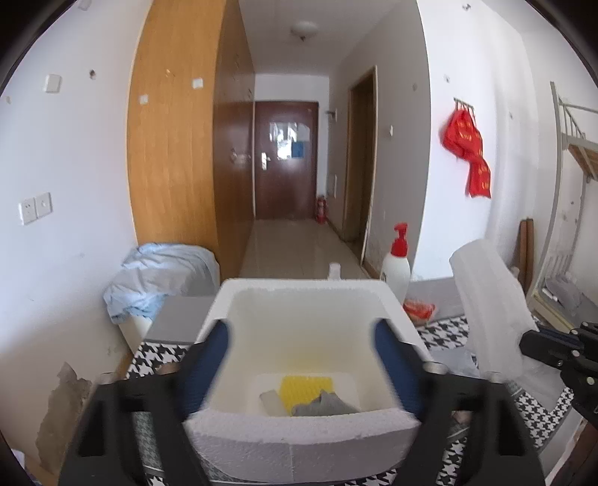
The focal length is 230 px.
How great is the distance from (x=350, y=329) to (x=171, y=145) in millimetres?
1342

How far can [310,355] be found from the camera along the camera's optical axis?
0.896 feet

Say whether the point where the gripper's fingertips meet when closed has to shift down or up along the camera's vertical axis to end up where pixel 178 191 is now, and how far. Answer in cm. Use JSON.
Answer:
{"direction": "up", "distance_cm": 43.6}

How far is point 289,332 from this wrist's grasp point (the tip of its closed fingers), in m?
0.136

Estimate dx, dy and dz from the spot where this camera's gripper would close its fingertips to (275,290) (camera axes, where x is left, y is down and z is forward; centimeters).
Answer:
(2.6, -0.3, 10.8)

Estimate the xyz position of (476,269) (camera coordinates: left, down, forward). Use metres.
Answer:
(-0.139, 0.007, 0.143)

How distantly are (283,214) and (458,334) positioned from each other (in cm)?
366.3

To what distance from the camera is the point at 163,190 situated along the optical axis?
3.774 ft

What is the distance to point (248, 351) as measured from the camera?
0.243 m

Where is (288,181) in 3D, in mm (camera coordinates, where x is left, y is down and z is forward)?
(196, -1299, 3635)

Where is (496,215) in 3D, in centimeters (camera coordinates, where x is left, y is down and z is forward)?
(-160.1, -36.8, 135.0)

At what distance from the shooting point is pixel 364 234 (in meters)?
2.290

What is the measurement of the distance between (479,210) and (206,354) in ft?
6.230

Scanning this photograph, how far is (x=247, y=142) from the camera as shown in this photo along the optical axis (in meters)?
2.704

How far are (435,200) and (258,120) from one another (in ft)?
10.028

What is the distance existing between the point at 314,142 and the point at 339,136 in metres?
0.752

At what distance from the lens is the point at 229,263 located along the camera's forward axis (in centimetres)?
165.4

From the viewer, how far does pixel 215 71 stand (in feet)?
2.964

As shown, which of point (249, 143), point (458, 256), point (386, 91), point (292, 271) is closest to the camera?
point (458, 256)

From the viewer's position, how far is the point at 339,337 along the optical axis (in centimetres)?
26.0

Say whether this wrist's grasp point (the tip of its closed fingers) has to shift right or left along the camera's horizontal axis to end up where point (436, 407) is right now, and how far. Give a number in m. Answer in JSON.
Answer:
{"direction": "right", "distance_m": 0.040}

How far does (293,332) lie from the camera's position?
257mm

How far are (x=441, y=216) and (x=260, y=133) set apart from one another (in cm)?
303.7

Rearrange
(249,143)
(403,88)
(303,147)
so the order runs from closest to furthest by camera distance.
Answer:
(403,88) < (249,143) < (303,147)

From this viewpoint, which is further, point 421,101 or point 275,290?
point 421,101

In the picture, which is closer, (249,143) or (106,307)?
(106,307)

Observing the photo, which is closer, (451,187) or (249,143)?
(451,187)
